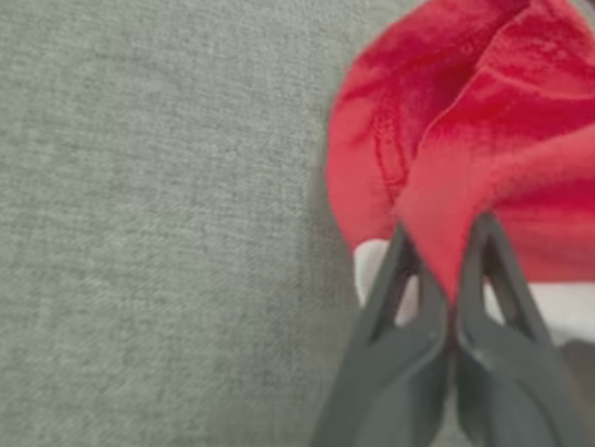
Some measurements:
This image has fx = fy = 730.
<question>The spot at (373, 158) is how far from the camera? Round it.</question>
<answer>17 centimeters</answer>
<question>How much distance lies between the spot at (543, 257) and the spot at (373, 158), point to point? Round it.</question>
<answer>6 centimeters</answer>
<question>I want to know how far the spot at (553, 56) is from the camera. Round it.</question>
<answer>18 centimeters</answer>
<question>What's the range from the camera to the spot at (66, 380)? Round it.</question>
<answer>13 centimeters</answer>
